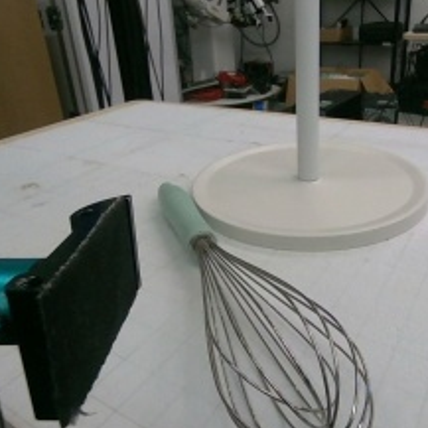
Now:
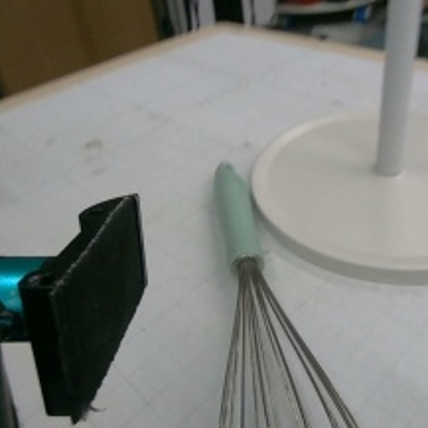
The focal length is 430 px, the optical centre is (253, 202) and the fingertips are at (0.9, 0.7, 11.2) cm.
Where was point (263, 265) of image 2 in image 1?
[215, 243]
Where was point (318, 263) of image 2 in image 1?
[261, 244]
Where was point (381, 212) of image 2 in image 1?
[308, 203]
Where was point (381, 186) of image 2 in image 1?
[305, 187]
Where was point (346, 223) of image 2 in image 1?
[280, 212]
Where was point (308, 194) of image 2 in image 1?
[244, 197]
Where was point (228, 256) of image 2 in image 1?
[182, 244]
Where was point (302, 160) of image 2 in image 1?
[235, 177]
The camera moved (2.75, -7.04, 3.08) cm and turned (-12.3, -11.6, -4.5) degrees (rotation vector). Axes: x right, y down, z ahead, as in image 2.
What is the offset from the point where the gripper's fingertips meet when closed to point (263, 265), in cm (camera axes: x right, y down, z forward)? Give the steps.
Same point in image 1: (215, 243)
Lens distortion: small
Without the rotation = (215, 243) rotated by (12.3, 11.6, 4.5) degrees = (303, 150)
Parallax in y = 150 - 265 = -115 px
Pixels from centre = 150 - 202 = -52 px
Depth = (focal length · move down - pixels from centre · move ahead) / parallax = (430 · (-7.04) - (-52) · 3.08) / (-115) = (-3027.2 - (-160.16)) / (-115) = -2867.04 / (-115) = 24.9 cm
Right of the camera = (x - centre x) · depth / focal length = (263 - 253) · 24.9 / 430 = 0.6 cm
Down from the camera = (y - centre y) · depth / focal length = (265 - 202) · 24.9 / 430 = 3.6 cm
Offset = (right, down, depth) - fingertips = (0.6, 3.6, 24.9) - (0.9, 0.7, 11.2) = (-0.3, 2.9, 13.7) cm
If I closed now, would that point be between the fingertips? no
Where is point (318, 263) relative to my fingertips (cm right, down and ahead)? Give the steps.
Same point in image 1: (261, 244)
Lens distortion: small
Without the rotation = (261, 244) rotated by (12.3, 11.6, 4.5) degrees = (350, 155)
Parallax in y = 155 - 263 = -108 px
Pixels from centre = 155 - 202 = -47 px
Depth = (focal length · move down - pixels from centre · move ahead) / parallax = (430 · (-7.04) - (-47) · 3.08) / (-108) = (-3027.2 - (-144.76)) / (-108) = -2882.44 / (-108) = 26.7 cm
Right of the camera = (x - centre x) · depth / focal length = (318 - 253) · 26.7 / 430 = 4.0 cm
Down from the camera = (y - centre y) · depth / focal length = (263 - 202) · 26.7 / 430 = 3.8 cm
Offset = (right, down, depth) - fingertips = (4.0, 3.8, 26.7) - (0.9, 0.7, 11.2) = (3.1, 3.1, 15.5) cm
If I closed now, would that point be between the fingertips? no
